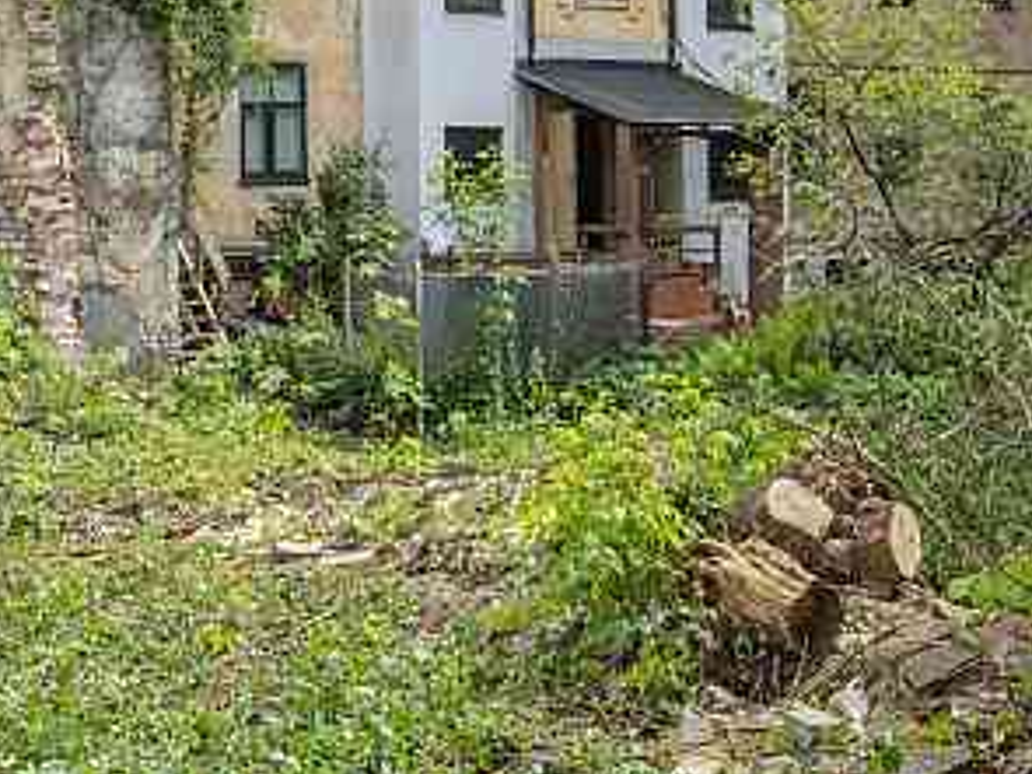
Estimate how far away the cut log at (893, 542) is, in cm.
630.5
